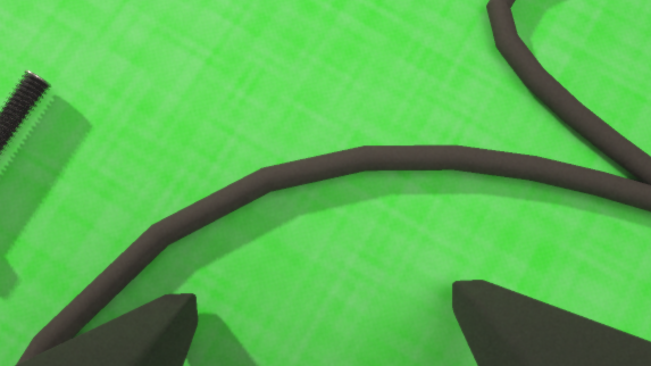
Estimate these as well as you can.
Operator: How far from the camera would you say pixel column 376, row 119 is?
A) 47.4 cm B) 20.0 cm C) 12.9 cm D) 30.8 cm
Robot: C)
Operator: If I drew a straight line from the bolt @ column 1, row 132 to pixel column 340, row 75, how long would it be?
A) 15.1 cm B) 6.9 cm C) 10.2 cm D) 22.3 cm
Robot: B)
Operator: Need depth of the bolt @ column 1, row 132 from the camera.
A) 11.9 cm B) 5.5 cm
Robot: A)
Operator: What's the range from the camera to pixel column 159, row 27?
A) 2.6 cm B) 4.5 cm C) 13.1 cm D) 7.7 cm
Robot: C)
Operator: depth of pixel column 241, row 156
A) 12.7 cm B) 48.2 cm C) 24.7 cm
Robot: A)
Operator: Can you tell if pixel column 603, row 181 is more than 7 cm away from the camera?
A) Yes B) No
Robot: A)
